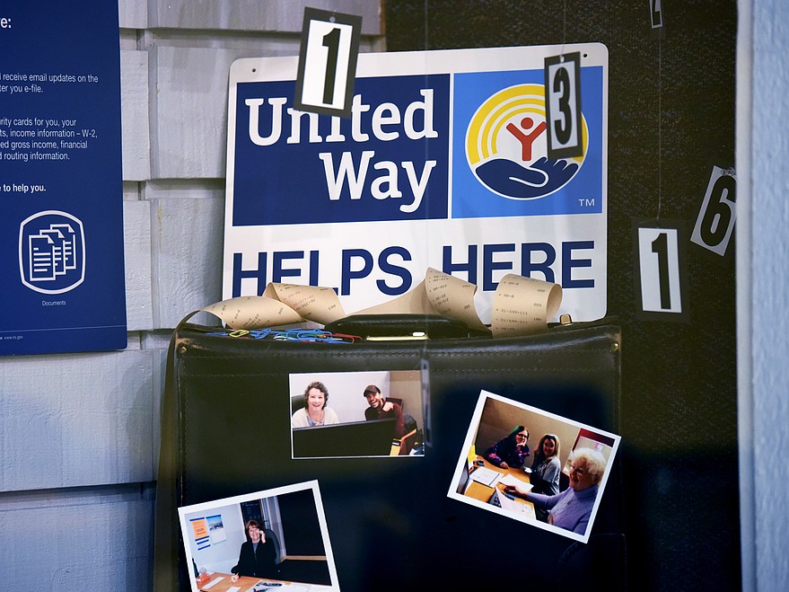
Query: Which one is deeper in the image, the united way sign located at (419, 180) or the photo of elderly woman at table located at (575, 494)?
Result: united way sign
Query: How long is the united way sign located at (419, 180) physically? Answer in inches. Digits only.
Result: 17.9
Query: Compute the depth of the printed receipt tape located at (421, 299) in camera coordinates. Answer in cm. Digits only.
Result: 148.8
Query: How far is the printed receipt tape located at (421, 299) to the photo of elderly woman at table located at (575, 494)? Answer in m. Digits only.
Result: 0.316
